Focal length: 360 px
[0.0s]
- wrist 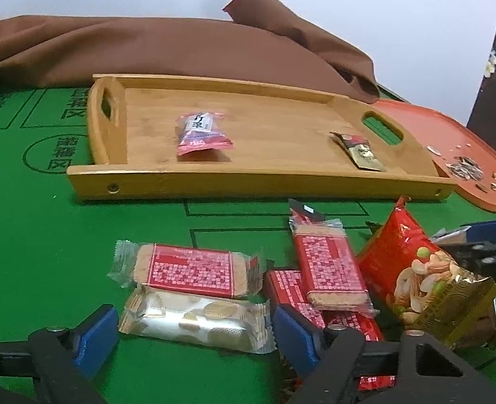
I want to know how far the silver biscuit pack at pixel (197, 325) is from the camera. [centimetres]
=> 15.6
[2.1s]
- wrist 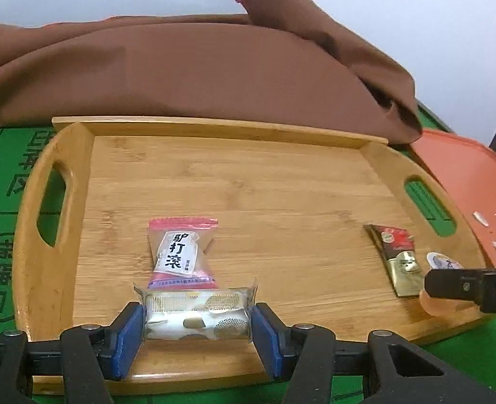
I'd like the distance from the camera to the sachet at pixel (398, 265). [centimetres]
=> 25.9
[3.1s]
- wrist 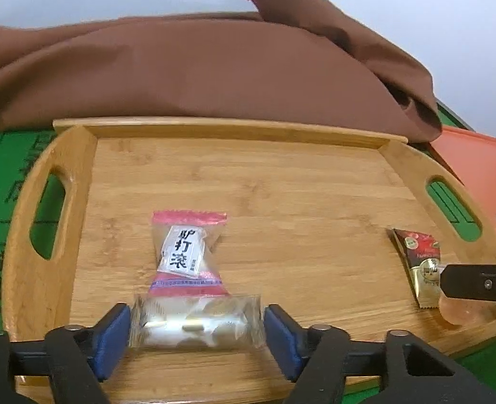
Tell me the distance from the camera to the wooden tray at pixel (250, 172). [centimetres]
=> 29.8
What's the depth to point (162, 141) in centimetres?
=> 31.3
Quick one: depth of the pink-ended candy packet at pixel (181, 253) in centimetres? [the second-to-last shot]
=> 19.9
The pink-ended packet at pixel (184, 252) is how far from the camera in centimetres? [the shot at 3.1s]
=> 18.6
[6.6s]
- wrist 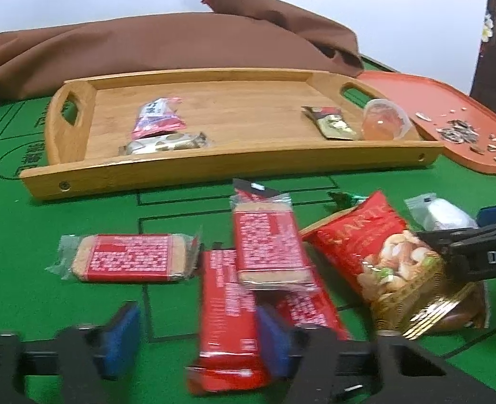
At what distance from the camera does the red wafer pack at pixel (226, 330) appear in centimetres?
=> 14.0
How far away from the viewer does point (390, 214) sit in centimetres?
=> 18.2
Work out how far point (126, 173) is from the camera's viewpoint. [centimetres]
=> 23.9
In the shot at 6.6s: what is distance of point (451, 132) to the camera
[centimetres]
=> 42.8
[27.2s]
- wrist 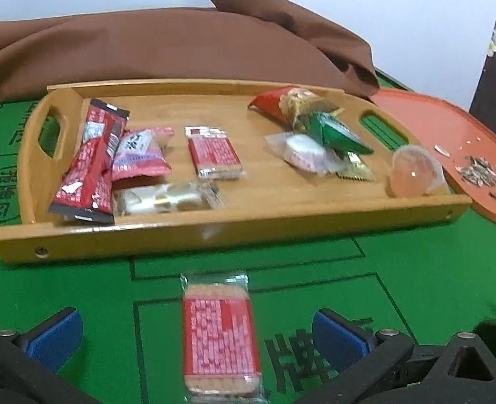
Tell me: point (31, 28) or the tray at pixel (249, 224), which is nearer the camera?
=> tray at pixel (249, 224)
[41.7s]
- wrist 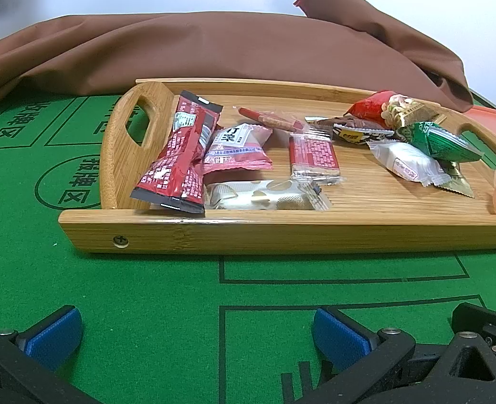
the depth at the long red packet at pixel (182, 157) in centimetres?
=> 19.4
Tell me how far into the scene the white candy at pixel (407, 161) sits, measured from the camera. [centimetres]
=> 25.1
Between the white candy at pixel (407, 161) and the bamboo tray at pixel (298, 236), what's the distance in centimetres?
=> 12.7
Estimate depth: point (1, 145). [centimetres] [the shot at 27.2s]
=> 28.2
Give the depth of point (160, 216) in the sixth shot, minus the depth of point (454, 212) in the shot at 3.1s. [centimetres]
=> -15.4
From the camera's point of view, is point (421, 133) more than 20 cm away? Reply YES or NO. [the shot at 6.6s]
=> YES
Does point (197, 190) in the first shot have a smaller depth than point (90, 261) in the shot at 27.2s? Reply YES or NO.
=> NO
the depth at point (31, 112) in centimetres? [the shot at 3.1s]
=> 30.2
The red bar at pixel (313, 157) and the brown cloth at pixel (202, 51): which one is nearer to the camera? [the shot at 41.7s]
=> red bar
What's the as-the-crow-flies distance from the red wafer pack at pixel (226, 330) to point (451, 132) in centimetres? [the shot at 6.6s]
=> 43.5
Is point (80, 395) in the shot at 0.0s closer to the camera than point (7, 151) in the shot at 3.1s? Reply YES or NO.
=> YES
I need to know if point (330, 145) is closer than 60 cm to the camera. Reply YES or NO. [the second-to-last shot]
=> YES
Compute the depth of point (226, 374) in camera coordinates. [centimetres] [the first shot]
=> 15.2
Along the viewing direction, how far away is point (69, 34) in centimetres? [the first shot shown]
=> 40.1
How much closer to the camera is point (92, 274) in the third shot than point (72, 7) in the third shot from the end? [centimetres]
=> 60.5
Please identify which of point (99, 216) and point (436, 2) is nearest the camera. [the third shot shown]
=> point (99, 216)
